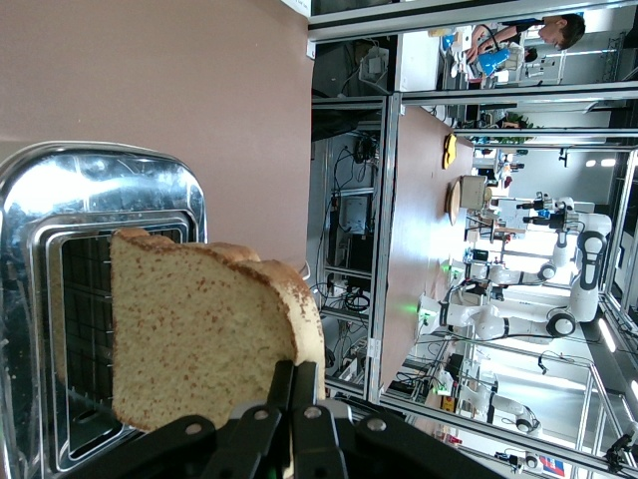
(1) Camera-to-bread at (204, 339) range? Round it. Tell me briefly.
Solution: It's 17 cm away.
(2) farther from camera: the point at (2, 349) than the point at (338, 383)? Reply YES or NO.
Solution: NO
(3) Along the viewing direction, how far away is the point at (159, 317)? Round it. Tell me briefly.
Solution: Looks like 18 cm.
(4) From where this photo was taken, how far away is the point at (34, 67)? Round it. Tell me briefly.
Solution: Maybe 34 cm.
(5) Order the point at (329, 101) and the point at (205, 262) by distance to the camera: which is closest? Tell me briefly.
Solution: Should be the point at (205, 262).
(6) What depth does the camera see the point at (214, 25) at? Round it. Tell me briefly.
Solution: 53 cm from the camera.
